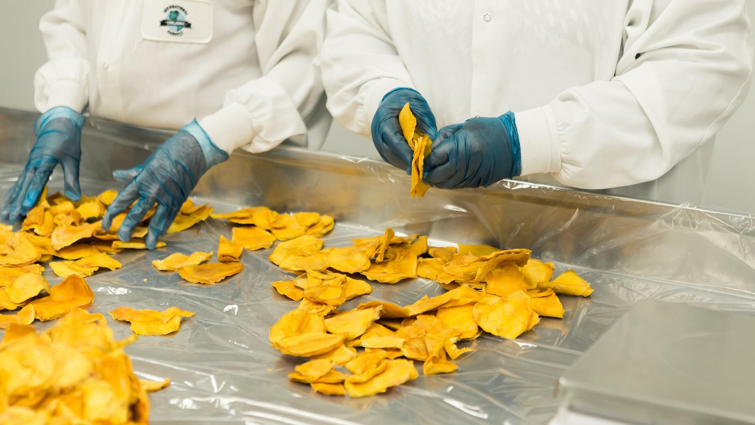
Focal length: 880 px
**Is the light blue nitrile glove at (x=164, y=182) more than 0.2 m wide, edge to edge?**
no

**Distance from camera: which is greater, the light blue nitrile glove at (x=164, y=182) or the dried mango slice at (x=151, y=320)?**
the light blue nitrile glove

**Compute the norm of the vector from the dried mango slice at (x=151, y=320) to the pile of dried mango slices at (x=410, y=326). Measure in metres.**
0.305 m

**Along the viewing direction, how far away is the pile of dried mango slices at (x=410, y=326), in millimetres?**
1019 mm

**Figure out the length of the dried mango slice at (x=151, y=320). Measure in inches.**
3.7 in

